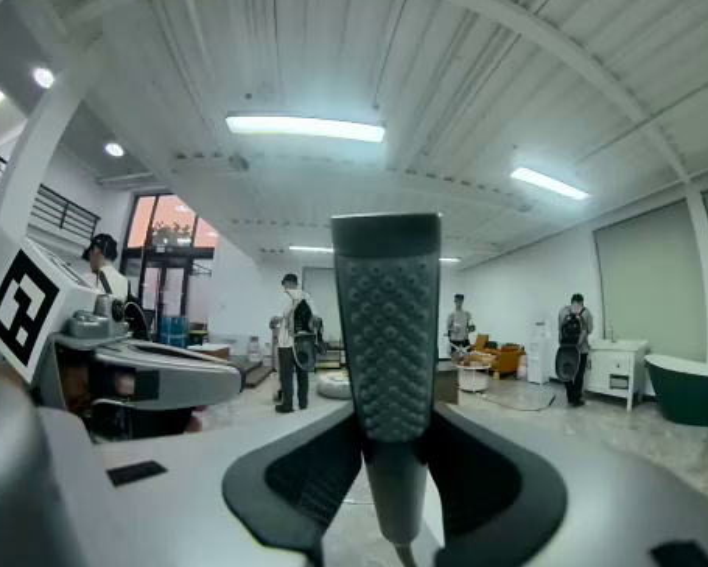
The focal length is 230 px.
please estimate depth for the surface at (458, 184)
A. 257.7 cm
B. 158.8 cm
A
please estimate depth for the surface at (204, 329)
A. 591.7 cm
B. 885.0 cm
A
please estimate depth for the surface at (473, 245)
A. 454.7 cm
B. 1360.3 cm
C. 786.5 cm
A
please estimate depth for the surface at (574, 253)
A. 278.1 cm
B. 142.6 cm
A
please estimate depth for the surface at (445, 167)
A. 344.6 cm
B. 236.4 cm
B
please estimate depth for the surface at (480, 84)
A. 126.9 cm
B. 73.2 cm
A
